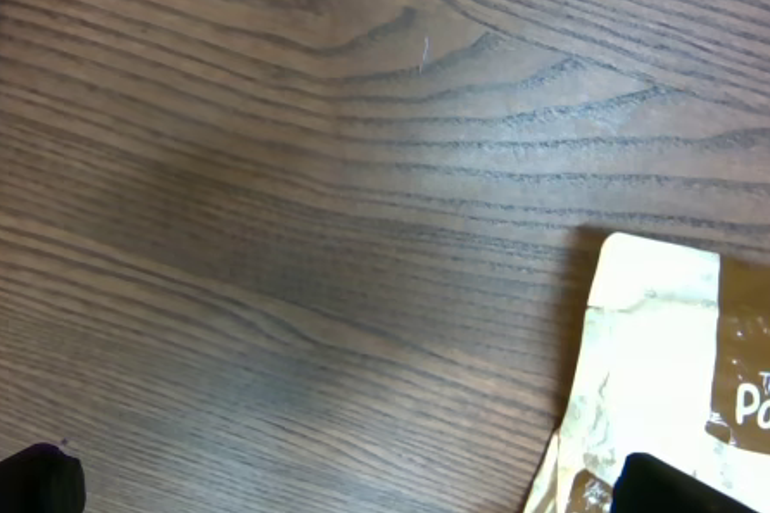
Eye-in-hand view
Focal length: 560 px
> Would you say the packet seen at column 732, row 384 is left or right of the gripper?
right
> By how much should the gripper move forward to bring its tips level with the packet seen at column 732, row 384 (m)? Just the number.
0.085
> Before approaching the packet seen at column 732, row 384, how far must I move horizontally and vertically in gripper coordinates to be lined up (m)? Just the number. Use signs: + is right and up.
(0.134, -0.044)
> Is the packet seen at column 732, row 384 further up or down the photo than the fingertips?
up
